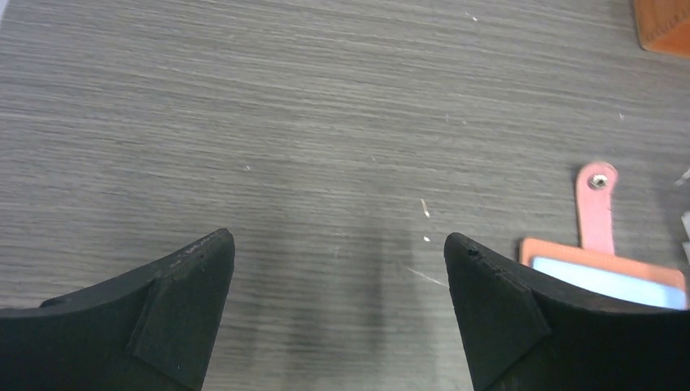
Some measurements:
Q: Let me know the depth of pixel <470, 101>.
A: It's 222 millimetres away.
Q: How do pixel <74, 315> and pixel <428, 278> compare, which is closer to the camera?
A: Pixel <74, 315>, I think.
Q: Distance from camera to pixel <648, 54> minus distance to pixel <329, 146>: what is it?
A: Depth difference is 54 millimetres.
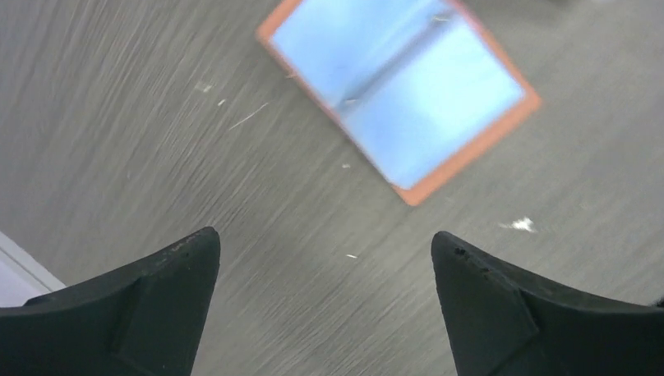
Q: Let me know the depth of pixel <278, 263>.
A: It's 280 millimetres away.
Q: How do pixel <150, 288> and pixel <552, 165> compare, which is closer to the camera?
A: Pixel <150, 288>, I think.
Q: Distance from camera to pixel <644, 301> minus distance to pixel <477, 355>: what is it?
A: Depth difference is 129 millimetres.
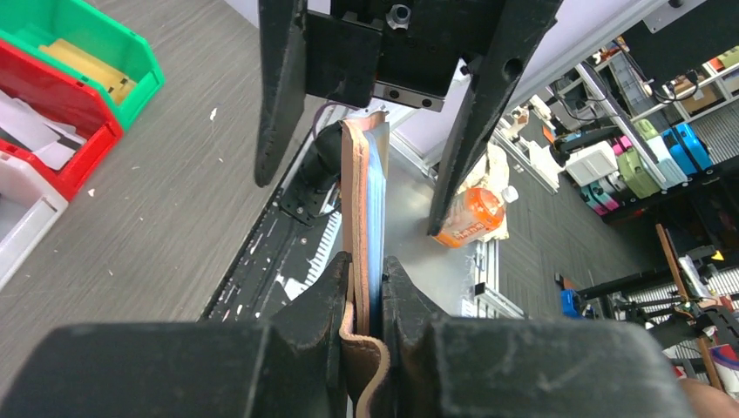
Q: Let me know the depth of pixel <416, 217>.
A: It's 855 millimetres away.
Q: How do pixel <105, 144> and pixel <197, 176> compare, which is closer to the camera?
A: Pixel <105, 144>, I think.
